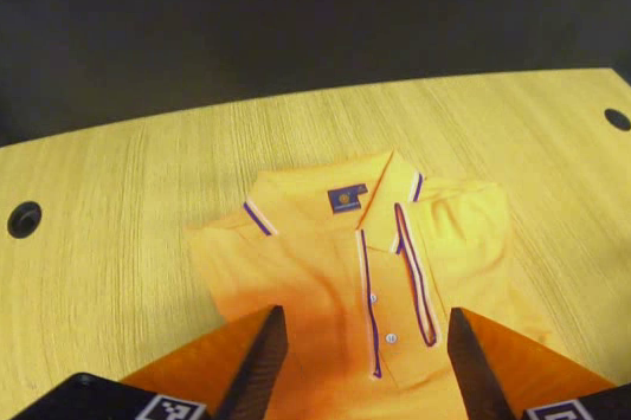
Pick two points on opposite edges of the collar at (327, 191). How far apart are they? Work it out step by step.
Physical span ~ 15.6 cm
Opposite edges: (255, 181), (405, 203)
Apparent span = sqrt((405 - 255)**2 + (203 - 181)**2) = 152 px
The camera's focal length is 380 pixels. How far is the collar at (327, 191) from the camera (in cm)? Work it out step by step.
Depth = focal length * physical span / apparent span = 380 * 15.6 / 152 = 39.0 cm
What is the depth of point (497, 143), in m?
0.425
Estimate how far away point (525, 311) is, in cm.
28.1
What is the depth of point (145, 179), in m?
0.385
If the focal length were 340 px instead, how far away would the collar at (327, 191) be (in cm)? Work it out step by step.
Depth = focal length * physical span / apparent span = 340 * 15.6 / 152 = 34.9 cm
